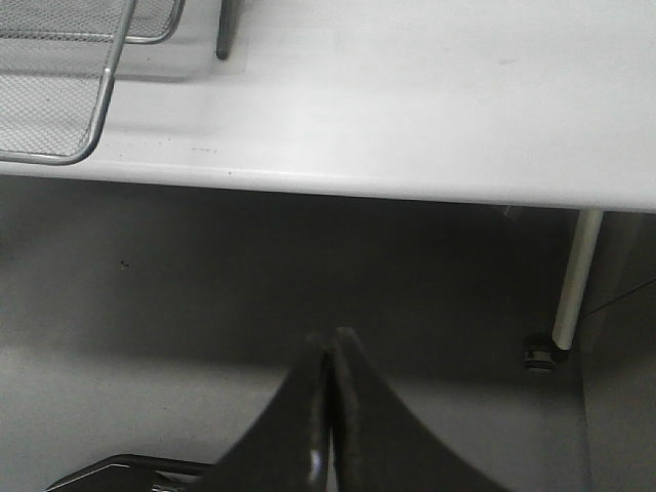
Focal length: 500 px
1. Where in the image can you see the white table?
(411,101)
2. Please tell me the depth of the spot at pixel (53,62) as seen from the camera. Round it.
45 cm.
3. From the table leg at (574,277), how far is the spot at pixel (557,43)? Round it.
53 cm.
